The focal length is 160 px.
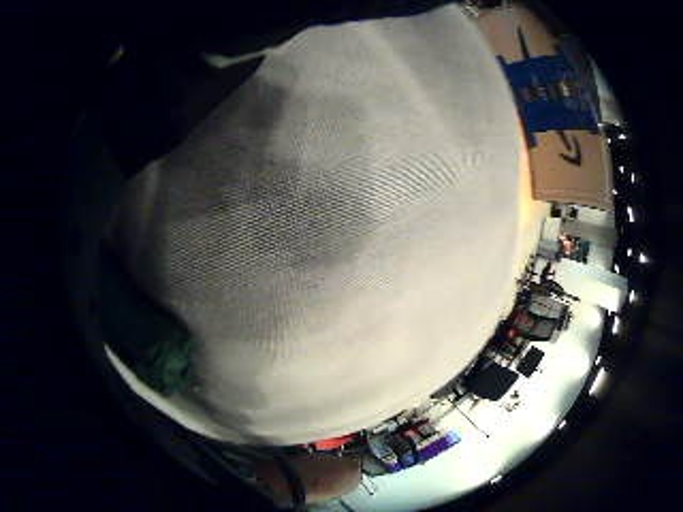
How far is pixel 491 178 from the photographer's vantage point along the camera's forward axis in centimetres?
6.1
